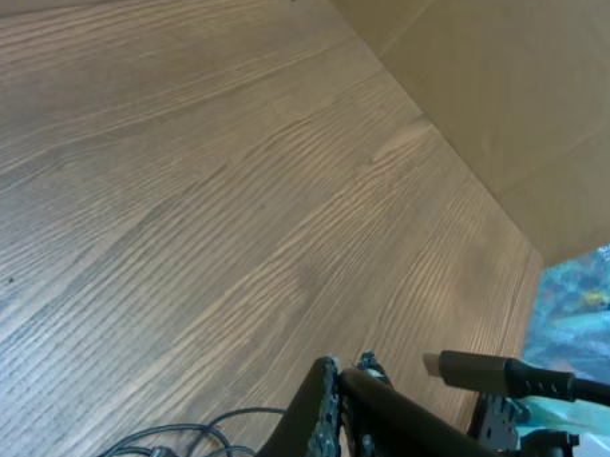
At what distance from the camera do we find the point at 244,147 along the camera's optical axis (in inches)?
23.22

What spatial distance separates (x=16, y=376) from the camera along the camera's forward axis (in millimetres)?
365

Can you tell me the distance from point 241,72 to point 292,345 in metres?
0.401

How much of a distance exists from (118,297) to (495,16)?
745 millimetres

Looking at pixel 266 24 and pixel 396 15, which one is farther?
pixel 396 15

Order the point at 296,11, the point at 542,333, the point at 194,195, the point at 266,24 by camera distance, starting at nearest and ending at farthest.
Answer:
the point at 194,195 < the point at 266,24 < the point at 296,11 < the point at 542,333

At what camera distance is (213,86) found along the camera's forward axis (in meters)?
0.609

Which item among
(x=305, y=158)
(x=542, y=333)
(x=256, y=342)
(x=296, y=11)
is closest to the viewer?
(x=256, y=342)

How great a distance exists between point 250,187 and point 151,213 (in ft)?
0.431

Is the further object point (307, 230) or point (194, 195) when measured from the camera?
point (307, 230)

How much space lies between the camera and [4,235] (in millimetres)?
404

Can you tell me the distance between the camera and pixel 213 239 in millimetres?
507

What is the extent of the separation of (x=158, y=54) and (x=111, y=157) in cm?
17.9

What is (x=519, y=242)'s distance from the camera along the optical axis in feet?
2.889

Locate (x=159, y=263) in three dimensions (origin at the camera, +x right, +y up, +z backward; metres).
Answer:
(-0.146, -0.036, -0.463)

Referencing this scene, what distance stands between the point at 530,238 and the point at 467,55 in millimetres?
413

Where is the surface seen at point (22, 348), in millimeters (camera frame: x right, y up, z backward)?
(-225, -96, -374)

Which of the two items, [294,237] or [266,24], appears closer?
[294,237]

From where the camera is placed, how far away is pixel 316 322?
1.738ft

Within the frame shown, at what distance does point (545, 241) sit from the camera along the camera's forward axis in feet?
2.914

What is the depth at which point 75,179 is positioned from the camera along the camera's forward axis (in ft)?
1.496

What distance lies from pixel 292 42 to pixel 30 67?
16.03 inches

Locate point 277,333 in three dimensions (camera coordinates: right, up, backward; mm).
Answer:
(-29, -118, -497)
